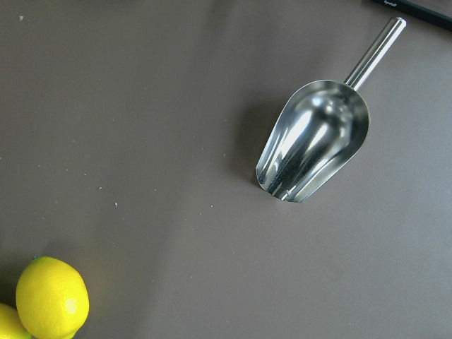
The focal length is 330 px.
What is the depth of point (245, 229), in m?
0.394
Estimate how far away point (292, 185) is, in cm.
38.0
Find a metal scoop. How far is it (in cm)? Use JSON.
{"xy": [313, 140], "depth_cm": 38.1}
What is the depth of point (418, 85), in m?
0.413
